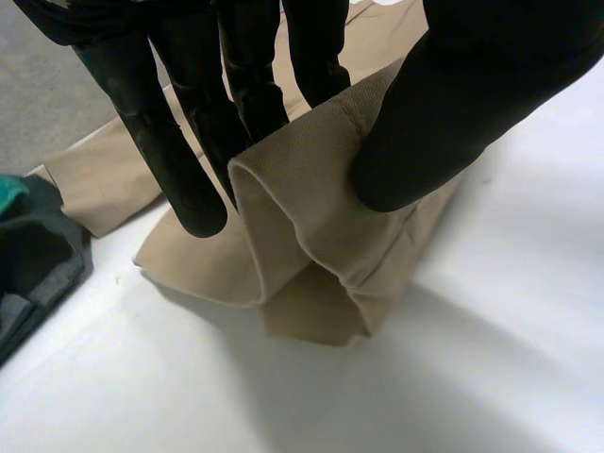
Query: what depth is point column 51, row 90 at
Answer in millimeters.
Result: The camera is 607 mm from point column 51, row 90.
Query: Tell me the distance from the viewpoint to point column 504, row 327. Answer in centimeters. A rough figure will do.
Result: Point column 504, row 327 sits about 17 cm away.
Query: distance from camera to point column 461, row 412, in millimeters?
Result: Looks like 153 mm.
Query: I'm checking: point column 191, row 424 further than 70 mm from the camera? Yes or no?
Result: Yes
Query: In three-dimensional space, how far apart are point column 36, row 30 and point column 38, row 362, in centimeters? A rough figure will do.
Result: Roughly 59 cm.
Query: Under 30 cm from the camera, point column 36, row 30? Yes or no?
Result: No
